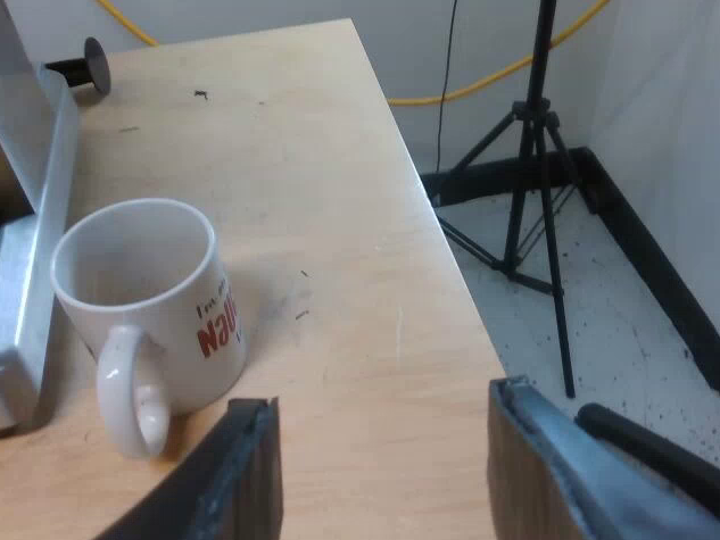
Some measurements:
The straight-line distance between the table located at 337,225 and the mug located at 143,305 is 0.20 meters.
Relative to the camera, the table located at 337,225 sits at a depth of 0.51 meters.
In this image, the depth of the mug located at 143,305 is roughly 0.33 meters.
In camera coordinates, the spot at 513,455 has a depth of 0.11 meters.
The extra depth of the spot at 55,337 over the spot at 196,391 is 0.06 meters.
